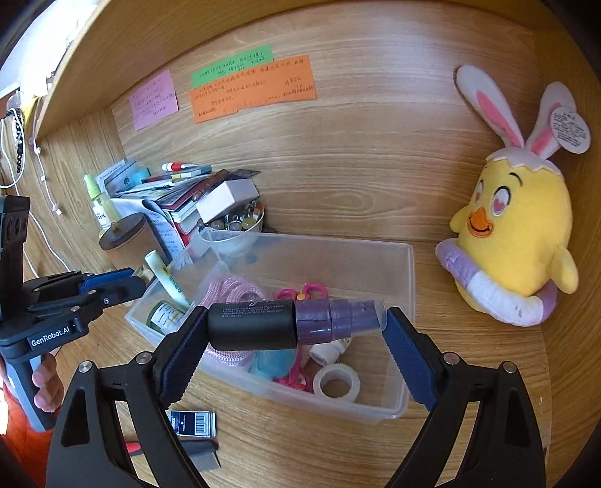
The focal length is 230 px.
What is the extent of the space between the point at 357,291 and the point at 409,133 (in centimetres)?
21.0

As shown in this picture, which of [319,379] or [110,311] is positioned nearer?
[319,379]

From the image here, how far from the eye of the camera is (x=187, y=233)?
1.141ft

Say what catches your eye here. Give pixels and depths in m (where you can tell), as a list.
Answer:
- black-and-purple spray bottle (293, 325): 0.104 m
- dark barcoded card (194, 424): 0.159 m
- white tape roll (337, 383): 0.187 m
- yellow chick plush (518, 233)

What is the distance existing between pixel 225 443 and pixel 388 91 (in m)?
0.413

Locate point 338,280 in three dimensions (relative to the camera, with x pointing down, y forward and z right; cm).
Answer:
(3.7, 27.3, 5.1)

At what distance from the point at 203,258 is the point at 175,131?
253mm

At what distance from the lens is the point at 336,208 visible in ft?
1.134

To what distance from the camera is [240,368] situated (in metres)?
0.179

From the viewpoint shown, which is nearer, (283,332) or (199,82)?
(283,332)

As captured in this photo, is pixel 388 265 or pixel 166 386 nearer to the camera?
pixel 166 386

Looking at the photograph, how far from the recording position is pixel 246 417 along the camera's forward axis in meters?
0.171

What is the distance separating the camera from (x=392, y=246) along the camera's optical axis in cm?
21.7

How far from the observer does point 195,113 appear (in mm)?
314

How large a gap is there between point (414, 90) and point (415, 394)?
0.296 m

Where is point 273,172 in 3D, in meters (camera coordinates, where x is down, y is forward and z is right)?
(-0.118, 0.345, -0.035)

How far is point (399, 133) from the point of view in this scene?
0.804 ft

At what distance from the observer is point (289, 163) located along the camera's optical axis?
1.069 ft
